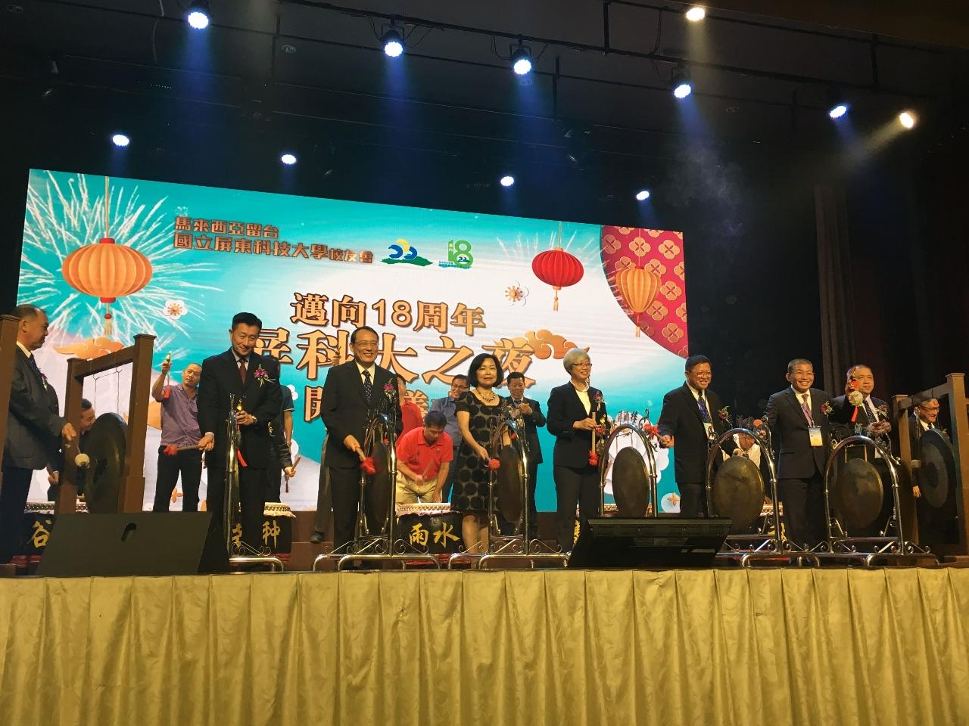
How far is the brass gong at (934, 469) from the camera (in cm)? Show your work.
Endpoints: (936, 429), (936, 509)
True size: about 40.0 cm
Apparent size = 509 - 429 = 80 px
Focal length: about 900 px
Depth = focal length * true size / apparent size = 900 * 40.0 / 80 = 450.0 cm
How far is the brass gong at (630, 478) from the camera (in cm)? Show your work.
Endpoints: (627, 447), (633, 518)
True size: about 35.2 cm
Apparent size = sqrt((633 - 627)^2 + (518 - 447)^2) = 71 px
Depth = focal length * true size / apparent size = 900 * 35.2 / 71 = 446.2 cm
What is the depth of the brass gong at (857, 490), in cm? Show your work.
Endpoints: (856, 458), (856, 532)
True size: about 37.6 cm
Apparent size = 532 - 458 = 74 px
Depth = focal length * true size / apparent size = 900 * 37.6 / 74 = 457.3 cm
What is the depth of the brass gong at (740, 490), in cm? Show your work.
Endpoints: (738, 455), (738, 534)
True size: about 39.8 cm
Apparent size = 534 - 455 = 79 px
Depth = focal length * true size / apparent size = 900 * 39.8 / 79 = 453.4 cm
